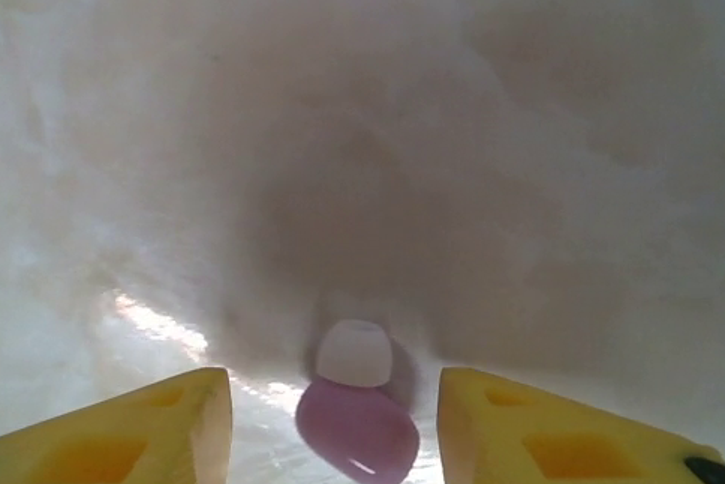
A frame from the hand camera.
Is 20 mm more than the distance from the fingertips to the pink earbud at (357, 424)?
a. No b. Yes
b
